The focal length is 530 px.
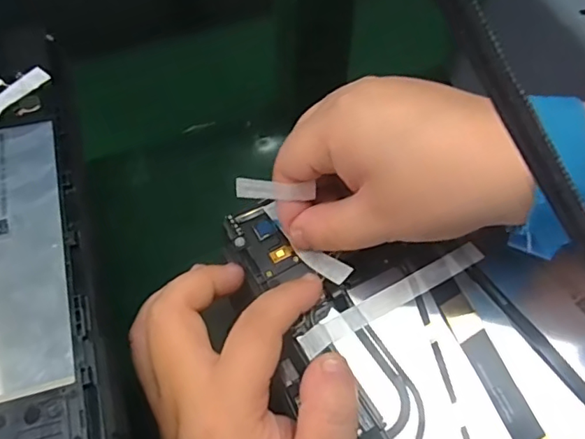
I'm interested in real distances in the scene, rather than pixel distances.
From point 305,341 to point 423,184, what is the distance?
3.21 inches

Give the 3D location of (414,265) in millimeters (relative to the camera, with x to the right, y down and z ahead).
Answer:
(56, 21, 243)

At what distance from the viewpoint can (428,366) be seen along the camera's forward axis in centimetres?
21.8

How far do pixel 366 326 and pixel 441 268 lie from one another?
0.045 metres

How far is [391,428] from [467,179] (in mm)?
98

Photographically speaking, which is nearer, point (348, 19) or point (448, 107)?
point (448, 107)

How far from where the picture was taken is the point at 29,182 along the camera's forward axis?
235 mm

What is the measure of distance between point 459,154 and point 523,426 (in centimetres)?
10.9

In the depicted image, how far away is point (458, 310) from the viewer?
0.231 metres

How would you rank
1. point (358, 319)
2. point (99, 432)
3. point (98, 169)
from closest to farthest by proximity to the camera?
point (99, 432) < point (358, 319) < point (98, 169)

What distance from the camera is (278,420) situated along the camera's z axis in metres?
0.207

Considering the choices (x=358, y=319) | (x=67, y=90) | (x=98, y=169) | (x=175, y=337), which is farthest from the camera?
(x=98, y=169)

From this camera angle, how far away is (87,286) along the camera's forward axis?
213 mm

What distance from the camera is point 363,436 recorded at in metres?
0.200

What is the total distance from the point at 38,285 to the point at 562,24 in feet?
0.988

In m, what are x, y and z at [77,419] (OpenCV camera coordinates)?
(-0.074, 0.069, 0.184)

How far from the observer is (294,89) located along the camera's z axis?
0.370 m

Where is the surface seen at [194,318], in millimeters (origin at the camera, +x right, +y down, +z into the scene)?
(-40, 40, 215)

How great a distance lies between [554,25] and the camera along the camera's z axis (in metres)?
0.307

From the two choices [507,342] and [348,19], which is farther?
[348,19]

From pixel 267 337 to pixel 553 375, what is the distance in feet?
0.386

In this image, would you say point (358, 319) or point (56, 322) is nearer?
point (56, 322)

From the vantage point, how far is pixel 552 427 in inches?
8.10
